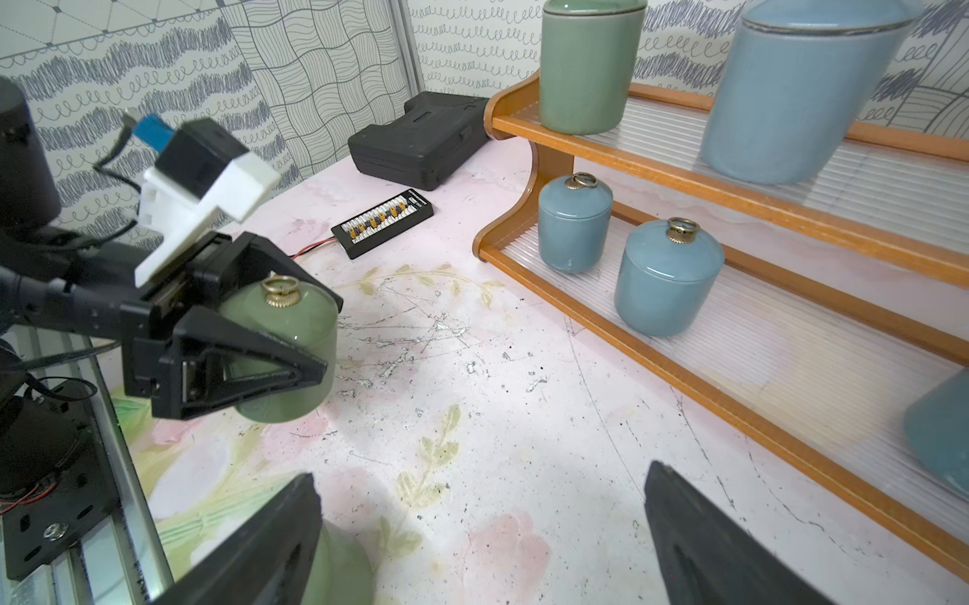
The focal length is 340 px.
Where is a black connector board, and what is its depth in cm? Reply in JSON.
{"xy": [391, 217], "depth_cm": 50.8}
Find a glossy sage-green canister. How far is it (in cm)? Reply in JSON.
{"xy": [590, 30], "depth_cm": 25.0}
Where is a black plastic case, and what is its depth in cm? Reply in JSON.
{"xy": [412, 152], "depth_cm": 53.9}
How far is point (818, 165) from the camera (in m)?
0.22
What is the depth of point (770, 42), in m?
0.19
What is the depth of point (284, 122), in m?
0.64
